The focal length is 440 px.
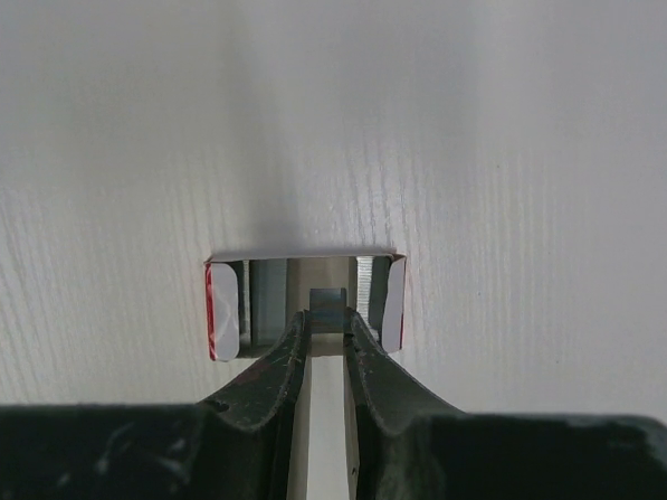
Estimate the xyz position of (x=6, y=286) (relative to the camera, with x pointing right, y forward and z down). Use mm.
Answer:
(-117, 156, 13)

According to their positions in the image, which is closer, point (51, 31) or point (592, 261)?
point (51, 31)

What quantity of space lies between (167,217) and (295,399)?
0.103 m

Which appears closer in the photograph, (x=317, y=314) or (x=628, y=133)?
(x=317, y=314)

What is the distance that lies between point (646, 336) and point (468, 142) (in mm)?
122

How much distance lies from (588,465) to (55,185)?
0.559 feet

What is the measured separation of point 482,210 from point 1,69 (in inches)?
6.80

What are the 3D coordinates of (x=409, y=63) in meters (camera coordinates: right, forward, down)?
(0.027, 0.157, -0.066)

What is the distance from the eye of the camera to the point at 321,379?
0.578 feet

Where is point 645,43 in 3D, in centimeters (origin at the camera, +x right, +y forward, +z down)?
(11.9, 16.5, -7.9)

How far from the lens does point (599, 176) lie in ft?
0.569

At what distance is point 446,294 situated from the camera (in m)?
0.176

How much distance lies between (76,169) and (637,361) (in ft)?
0.798

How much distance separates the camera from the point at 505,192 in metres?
0.170

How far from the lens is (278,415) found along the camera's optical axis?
0.067 m

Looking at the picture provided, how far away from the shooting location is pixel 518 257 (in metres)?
0.176

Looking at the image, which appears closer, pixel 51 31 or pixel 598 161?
pixel 51 31

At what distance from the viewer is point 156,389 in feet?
0.558

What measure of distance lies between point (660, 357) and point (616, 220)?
0.234ft

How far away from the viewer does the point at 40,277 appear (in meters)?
0.157

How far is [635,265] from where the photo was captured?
18.3cm
